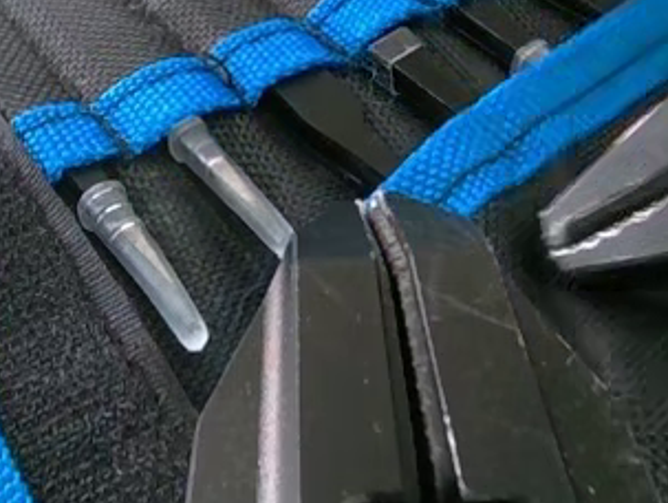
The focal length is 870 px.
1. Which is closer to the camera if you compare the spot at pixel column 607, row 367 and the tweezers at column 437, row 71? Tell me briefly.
The spot at pixel column 607, row 367 is nearer the lens.
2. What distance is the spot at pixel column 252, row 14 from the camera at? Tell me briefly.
13.3 centimeters, roughly.
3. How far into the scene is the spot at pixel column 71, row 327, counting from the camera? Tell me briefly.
10.0 centimeters from the camera.
